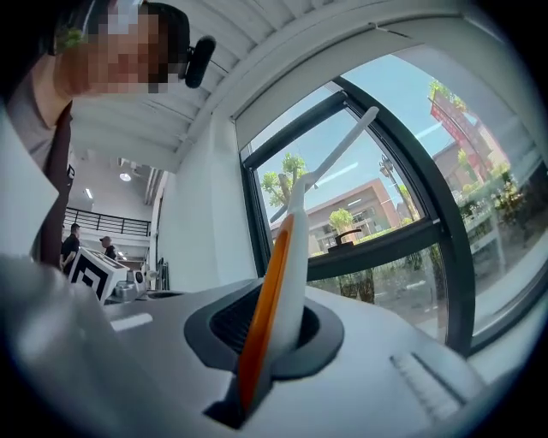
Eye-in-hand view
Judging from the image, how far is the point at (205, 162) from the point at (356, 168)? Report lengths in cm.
97.0 cm
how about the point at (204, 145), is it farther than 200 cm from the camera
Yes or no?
no
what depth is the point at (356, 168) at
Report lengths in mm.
564 mm
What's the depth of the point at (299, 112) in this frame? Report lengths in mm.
755 mm
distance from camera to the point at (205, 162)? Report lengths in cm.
85.5 cm
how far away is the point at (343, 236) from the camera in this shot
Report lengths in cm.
54.6 cm
